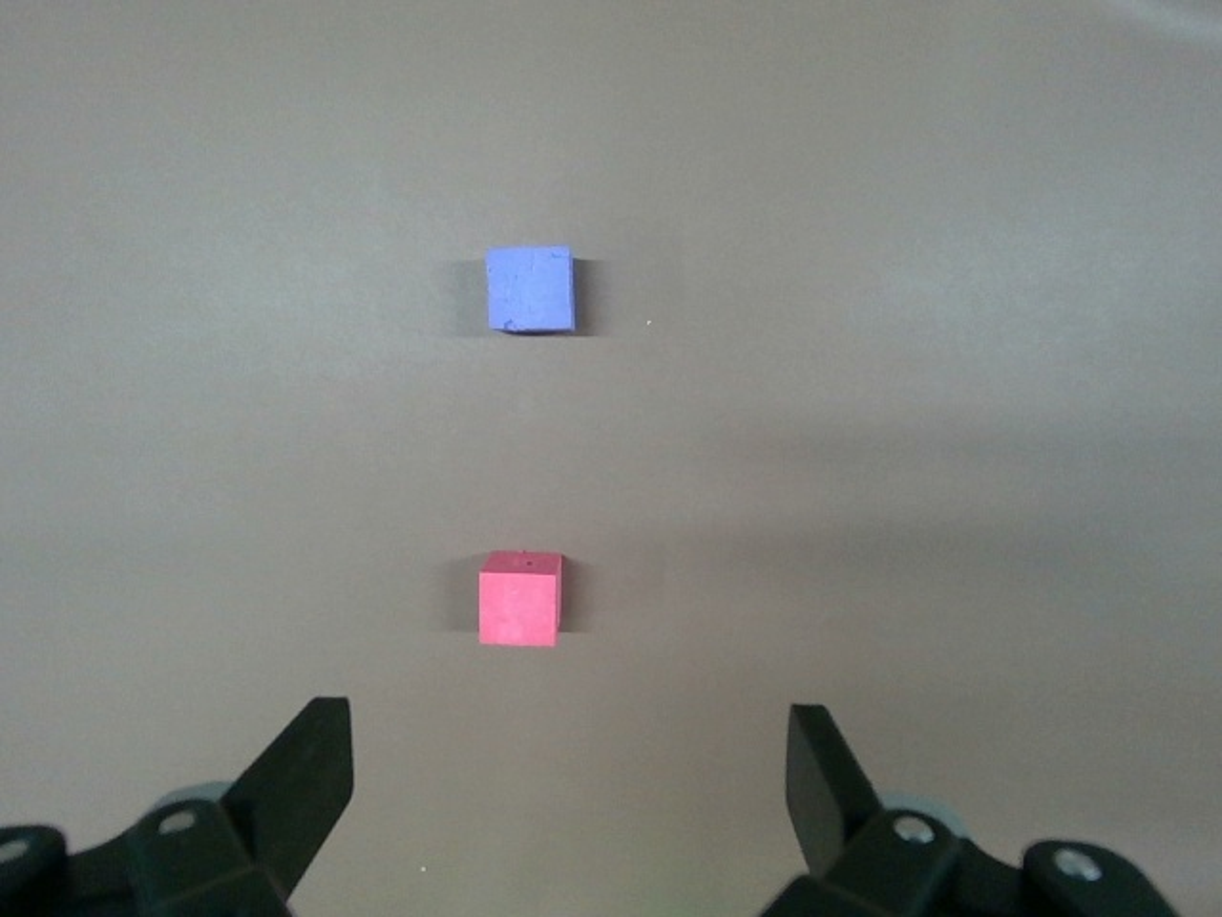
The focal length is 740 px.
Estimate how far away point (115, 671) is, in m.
0.644
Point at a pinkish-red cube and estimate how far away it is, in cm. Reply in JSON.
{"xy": [520, 581], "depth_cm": 57.5}
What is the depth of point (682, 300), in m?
0.600
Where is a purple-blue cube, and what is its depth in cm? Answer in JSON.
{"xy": [527, 277], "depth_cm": 54.0}
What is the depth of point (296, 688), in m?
0.648
